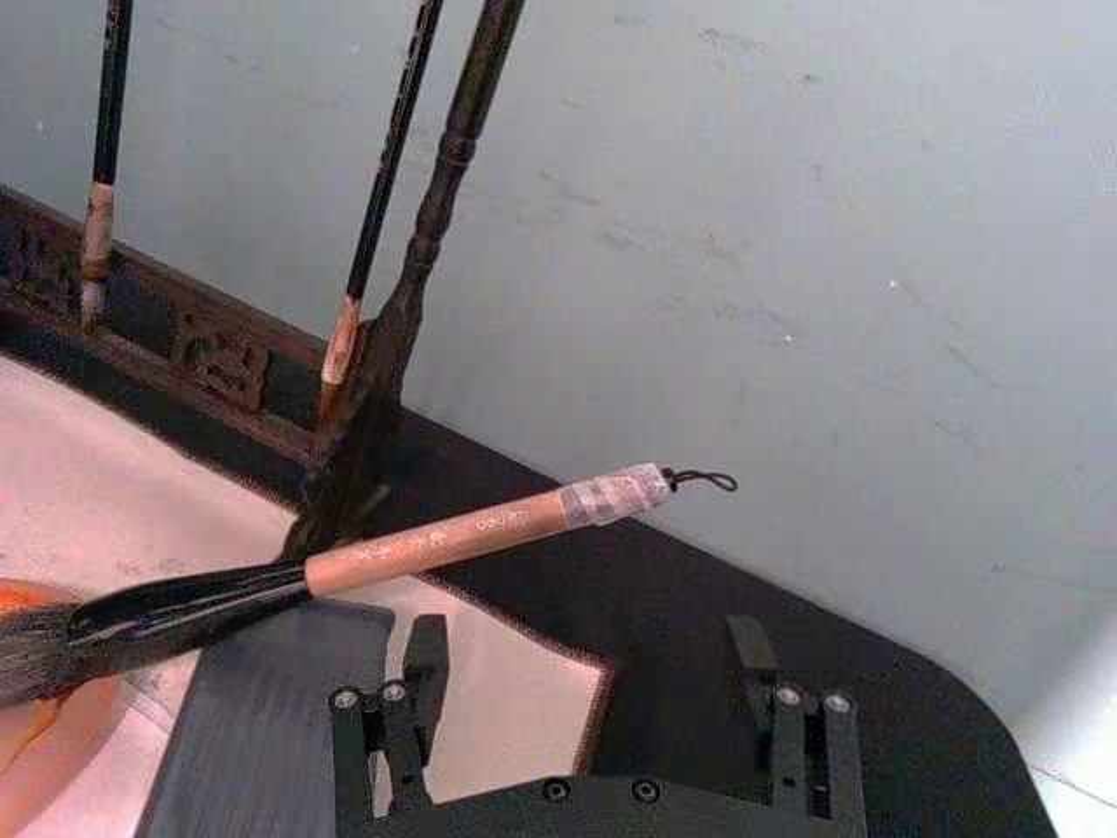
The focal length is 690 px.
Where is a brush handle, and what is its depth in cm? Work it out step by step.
Location: (634, 489)
Edge pixels: (308, 581), (666, 482)
Apparent span = √((666 - 308)² + (581 - 482)²) = 371 px
Physical span ≈ 11.5 cm
Depth = focal length × physical span / apparent span = 690 × 11.5 / 371 = 21.4 cm
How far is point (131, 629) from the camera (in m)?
0.218
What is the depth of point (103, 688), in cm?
23.4
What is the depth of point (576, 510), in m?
0.209
